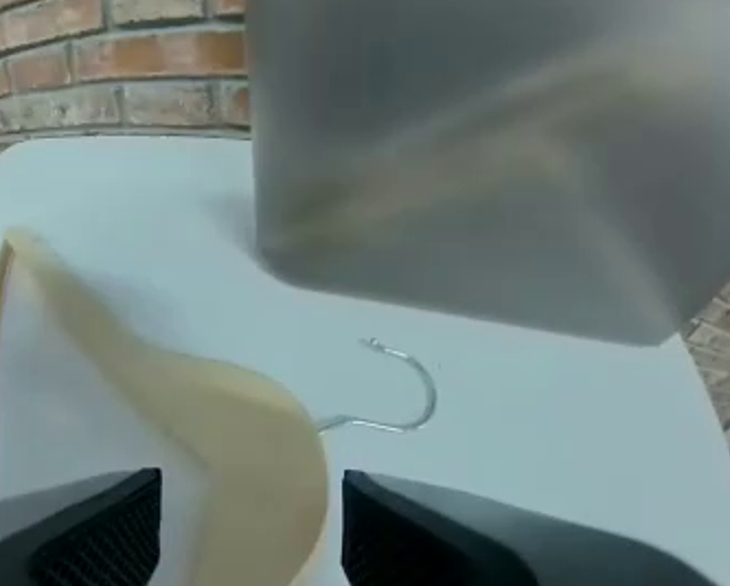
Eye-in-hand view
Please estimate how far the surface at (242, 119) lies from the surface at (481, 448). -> Around 379 millimetres.
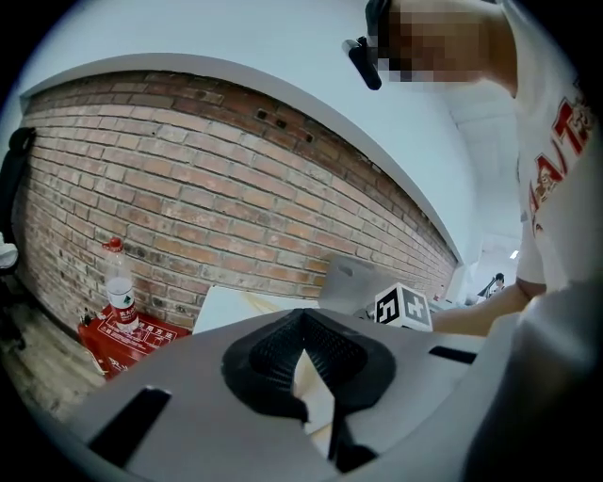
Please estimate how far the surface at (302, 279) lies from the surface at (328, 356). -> Around 512 millimetres.
